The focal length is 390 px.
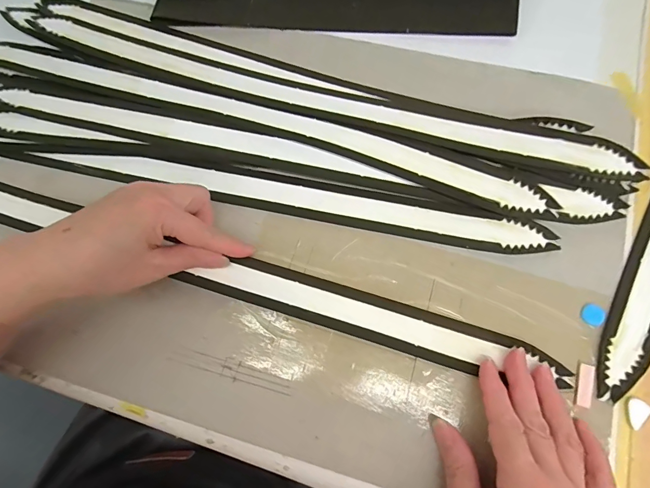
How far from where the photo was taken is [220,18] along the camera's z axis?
1.260ft

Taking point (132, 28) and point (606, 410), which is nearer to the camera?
point (606, 410)

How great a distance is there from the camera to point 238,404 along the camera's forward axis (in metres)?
0.284

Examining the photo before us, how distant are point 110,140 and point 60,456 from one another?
0.367 metres

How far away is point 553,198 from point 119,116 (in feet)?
1.258

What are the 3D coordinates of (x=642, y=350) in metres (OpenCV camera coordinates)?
(0.231, 0.078, 0.292)

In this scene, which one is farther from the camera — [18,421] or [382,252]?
[18,421]

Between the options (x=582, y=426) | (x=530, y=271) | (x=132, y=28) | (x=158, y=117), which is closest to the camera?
(x=582, y=426)

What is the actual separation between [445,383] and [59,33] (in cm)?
47.1

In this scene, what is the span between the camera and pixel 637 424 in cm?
27.8

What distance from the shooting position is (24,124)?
341 millimetres

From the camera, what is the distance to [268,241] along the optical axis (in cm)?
31.7

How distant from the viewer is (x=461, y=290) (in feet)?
1.008

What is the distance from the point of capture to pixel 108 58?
0.367 m

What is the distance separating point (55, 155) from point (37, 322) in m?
0.155

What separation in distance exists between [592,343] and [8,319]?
0.398 meters

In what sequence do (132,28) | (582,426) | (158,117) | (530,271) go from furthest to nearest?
(132,28)
(158,117)
(530,271)
(582,426)

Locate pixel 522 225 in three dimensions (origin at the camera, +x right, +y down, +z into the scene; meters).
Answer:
(0.158, -0.015, 0.317)

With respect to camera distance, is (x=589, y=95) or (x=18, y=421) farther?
(x=18, y=421)

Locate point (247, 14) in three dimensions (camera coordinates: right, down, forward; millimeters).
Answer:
(-78, -229, 383)

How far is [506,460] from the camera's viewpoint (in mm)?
239

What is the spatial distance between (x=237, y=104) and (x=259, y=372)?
23.2 cm

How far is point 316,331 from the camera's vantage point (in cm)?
29.9
